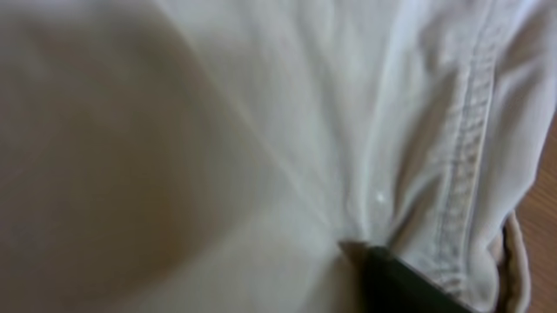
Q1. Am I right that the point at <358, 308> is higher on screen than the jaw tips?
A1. no

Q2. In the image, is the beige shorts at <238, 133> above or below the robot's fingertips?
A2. above

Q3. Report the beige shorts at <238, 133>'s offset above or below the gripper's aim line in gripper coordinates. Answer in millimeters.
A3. 28 millimeters up

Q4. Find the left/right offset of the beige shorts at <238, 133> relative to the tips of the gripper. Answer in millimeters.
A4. 16 millimeters left

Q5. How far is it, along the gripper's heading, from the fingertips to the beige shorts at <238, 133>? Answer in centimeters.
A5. 4.1 centimeters

